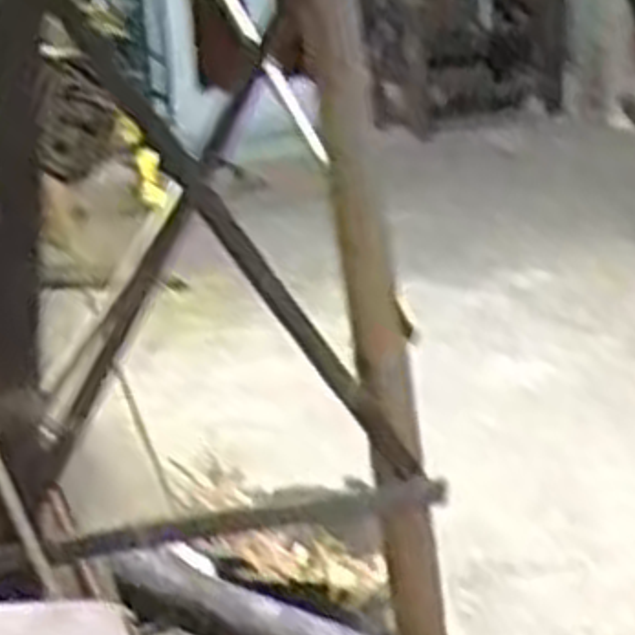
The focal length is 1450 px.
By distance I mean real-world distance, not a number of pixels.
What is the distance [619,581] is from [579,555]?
3.22 inches

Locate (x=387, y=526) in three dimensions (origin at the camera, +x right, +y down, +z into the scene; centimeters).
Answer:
(6.8, 20.3, 140.6)

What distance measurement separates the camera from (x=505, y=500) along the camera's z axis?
1.918 m

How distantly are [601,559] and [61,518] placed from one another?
0.768 m

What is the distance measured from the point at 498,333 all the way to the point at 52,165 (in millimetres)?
934

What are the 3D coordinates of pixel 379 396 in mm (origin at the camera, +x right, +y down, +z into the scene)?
(57, 73, 1338)

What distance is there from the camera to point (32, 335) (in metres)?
1.244

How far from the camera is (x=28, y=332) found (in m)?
1.244

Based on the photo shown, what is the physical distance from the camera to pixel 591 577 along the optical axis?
5.858 feet

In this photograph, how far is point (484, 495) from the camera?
6.302 feet

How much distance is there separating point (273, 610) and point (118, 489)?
410 mm

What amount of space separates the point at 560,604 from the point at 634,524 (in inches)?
9.61

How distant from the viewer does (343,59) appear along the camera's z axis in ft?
3.899

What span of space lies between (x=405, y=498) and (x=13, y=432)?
0.382 meters

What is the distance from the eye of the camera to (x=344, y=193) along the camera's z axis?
122.8cm

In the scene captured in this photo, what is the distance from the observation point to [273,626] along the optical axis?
4.883 feet

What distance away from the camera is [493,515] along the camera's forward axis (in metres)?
1.892

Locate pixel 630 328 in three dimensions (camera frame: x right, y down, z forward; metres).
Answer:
(0.584, 0.022, 2.732)
